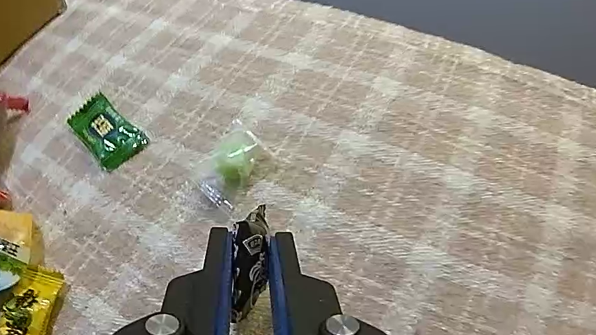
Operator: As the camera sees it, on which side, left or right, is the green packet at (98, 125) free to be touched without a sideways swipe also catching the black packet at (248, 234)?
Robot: left
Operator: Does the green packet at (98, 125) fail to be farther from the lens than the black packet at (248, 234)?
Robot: no
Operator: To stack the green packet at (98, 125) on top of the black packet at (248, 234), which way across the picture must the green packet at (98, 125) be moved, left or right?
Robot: right
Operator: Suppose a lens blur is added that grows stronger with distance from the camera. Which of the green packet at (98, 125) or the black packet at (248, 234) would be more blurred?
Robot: the green packet
